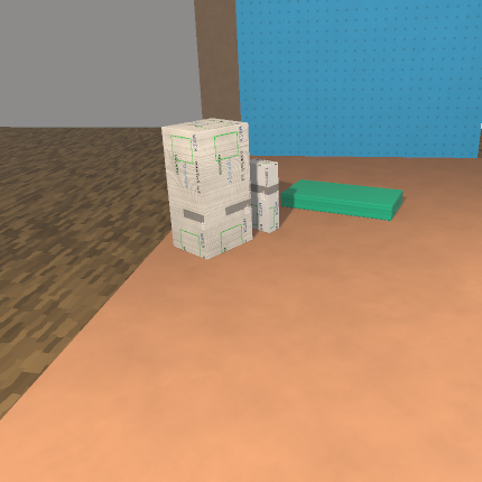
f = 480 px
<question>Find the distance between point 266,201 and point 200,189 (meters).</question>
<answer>roughly 0.145 m</answer>
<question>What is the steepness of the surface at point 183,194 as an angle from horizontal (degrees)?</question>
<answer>roughly 90°</answer>
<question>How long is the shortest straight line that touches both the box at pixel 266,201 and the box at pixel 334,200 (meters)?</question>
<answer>roughly 0.095 m</answer>
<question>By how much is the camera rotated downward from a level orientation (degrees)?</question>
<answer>roughly 23°</answer>
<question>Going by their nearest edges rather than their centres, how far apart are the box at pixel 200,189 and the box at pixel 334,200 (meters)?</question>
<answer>roughly 0.154 m</answer>
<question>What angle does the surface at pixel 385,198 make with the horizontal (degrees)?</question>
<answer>roughly 0°</answer>
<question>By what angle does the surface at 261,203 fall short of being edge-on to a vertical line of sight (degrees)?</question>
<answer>roughly 0°</answer>
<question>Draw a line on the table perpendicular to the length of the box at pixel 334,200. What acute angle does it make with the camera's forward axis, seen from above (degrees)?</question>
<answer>roughly 28°</answer>
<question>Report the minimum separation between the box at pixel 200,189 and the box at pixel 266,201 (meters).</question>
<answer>roughly 0.035 m</answer>
